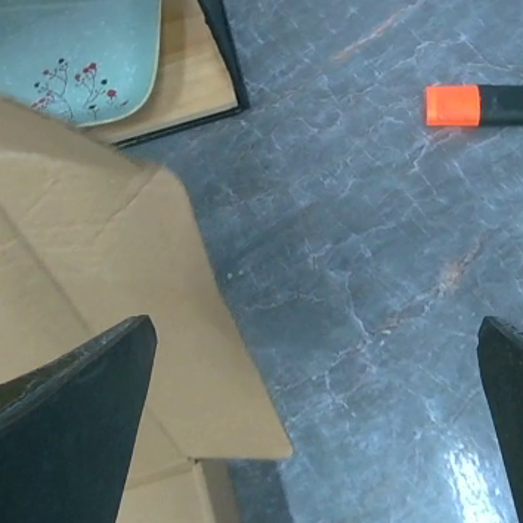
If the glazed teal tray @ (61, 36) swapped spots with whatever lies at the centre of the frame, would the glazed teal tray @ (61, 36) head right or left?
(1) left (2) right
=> (2) right
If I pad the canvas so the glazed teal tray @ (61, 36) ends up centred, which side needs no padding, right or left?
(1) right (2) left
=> (1) right
